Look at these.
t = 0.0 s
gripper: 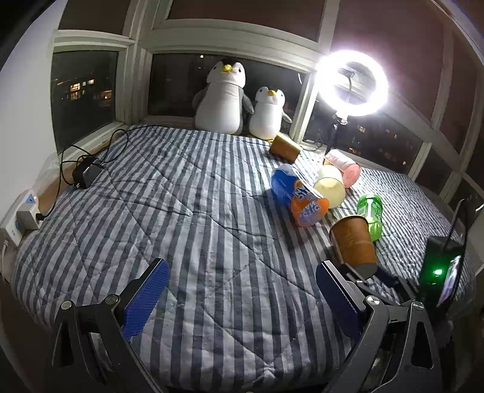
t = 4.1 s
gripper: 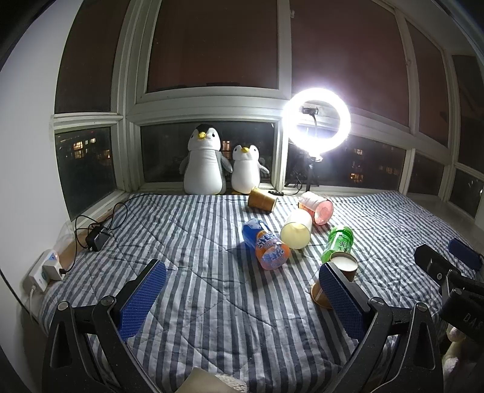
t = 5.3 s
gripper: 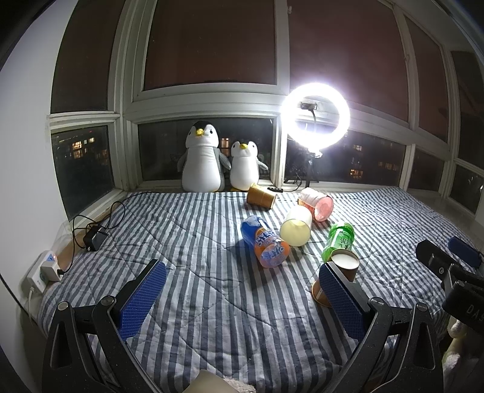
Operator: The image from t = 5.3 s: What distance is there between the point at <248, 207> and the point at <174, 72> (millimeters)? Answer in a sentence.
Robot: The point at <174, 72> lies at a distance from the point at <248, 207> of about 670 millimetres.
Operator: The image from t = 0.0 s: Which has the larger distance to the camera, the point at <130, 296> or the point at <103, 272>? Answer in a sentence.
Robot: Depth comparison of the point at <130, 296> and the point at <103, 272>: the farther is the point at <103, 272>.
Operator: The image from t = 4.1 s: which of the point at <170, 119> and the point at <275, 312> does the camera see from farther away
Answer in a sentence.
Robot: Measured from the camera, the farther of the point at <170, 119> and the point at <275, 312> is the point at <170, 119>.
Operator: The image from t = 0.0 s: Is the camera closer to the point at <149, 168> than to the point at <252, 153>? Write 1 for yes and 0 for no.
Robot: 1
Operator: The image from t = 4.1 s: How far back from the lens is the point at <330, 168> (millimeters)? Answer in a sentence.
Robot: The camera depth at the point at <330, 168> is 882 millimetres.
